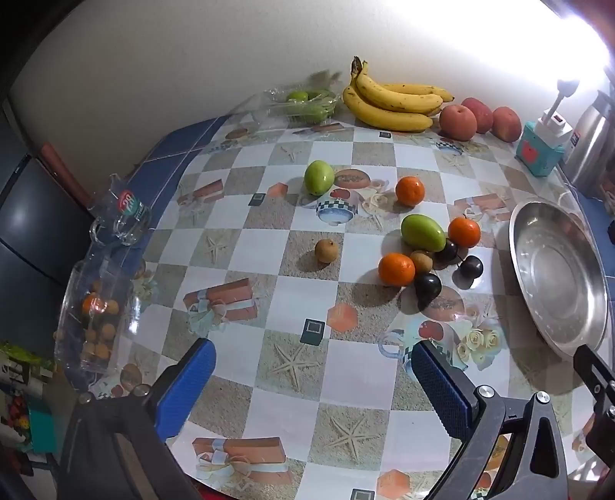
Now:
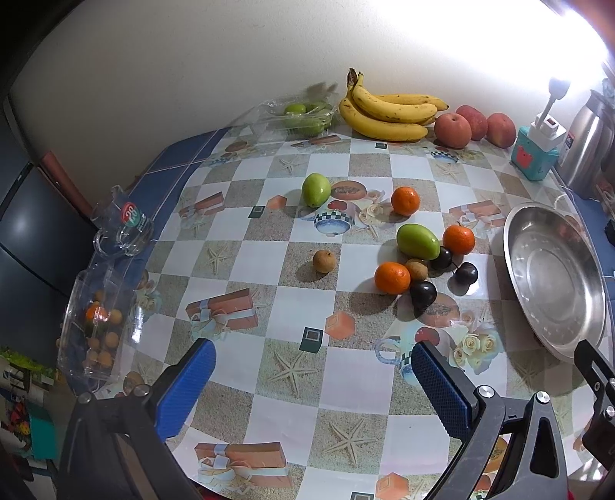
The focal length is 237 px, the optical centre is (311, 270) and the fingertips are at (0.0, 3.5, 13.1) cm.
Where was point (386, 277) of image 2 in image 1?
[390, 268]
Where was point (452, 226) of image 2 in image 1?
[457, 218]
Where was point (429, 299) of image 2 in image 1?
[434, 292]
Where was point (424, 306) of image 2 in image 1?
[429, 299]
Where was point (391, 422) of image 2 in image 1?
[394, 418]
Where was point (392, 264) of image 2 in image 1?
[396, 255]
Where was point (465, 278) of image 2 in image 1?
[470, 272]
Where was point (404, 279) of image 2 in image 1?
[409, 270]
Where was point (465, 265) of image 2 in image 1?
[470, 258]
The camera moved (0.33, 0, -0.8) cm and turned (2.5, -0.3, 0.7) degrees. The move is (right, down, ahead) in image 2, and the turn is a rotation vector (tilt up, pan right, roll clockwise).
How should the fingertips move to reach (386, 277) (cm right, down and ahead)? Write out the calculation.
Same point in image 1: (390, 268)
Lens distortion: small
Without the rotation = (390, 268) rotated by (-2.5, 0.3, -0.7) degrees = (391, 277)
Disparity in x = 391 − 386 = 5 px, too small to triangulate
Depth by eye ≈ 21.8 cm
Right of the camera ≈ 7.2 cm
Down from the camera ≈ 0.6 cm
From the fingertips = (right, down, depth) − fingertips = (7.2, 0.6, 21.8) − (0.0, 3.5, 13.1) = (7.2, -2.9, 8.7) cm
Would the fingertips close on that exact spot? no
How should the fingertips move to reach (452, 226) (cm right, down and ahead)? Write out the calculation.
Same point in image 1: (457, 218)
Lens distortion: too large to triangulate
Depth by eye ≈ 23.1 cm
Right of the camera ≈ 16.0 cm
Down from the camera ≈ -5.0 cm
From the fingertips = (right, down, depth) − fingertips = (16.0, -5.0, 23.1) − (0.0, 3.5, 13.1) = (16.0, -8.5, 10.0) cm
Would the fingertips close on that exact spot? no
